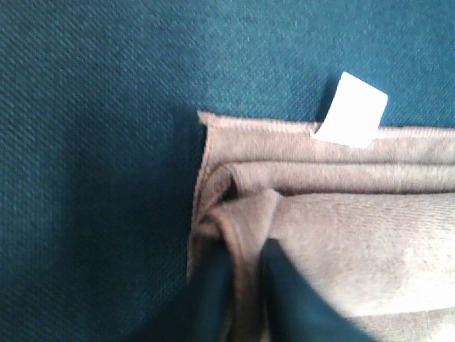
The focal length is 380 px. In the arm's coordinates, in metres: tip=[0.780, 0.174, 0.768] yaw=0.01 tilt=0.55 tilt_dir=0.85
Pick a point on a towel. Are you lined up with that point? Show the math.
Towel: at (384, 246)
Where the gripper would land: (207, 247)
Error right in the image ≈ 0.065 m
Error up in the image ≈ 0.002 m
Image right, in the arm's axes = (cos(yaw), sin(yaw)) = (cos(0.01), sin(0.01)) = (1.000, 0.010)
Image up, in the arm's axes = (-sin(yaw), cos(yaw)) = (-0.010, 1.000)
Move = error right × image right + error up × image up = 0.065 × (1.000, 0.010) + 0.002 × (-0.010, 1.000) = (0.065, 0.003) m
Target = tip + move = (0.780, 0.174) + (0.065, 0.003) = (0.845, 0.177) m
Distance to move = √(0.065² + 0.003²) = 0.065 m
Lined up (within 0.02 m)? 0.065 ≥ 0.02, so no
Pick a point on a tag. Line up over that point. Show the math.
Tag: at (351, 110)
Where the gripper would land: (207, 247)
Error right in the image ≈ 0.070 m
Error up in the image ≈ 0.062 m
Image right, in the arm's axes = (cos(yaw), sin(yaw)) = (cos(0.01), sin(0.01)) = (1.000, 0.010)
Image up, in the arm's axes = (-sin(yaw), cos(yaw)) = (-0.010, 1.000)
Move = error right × image right + error up × image up = 0.070 × (1.000, 0.010) + 0.062 × (-0.010, 1.000) = (0.069, 0.063) m
Target = tip + move = (0.780, 0.174) + (0.069, 0.063) = (0.849, 0.237) m
Distance to move = √(0.069² + 0.063²) = 0.093 m
Lined up before the move (within 0.02 m)? 0.093 ≥ 0.02, so no
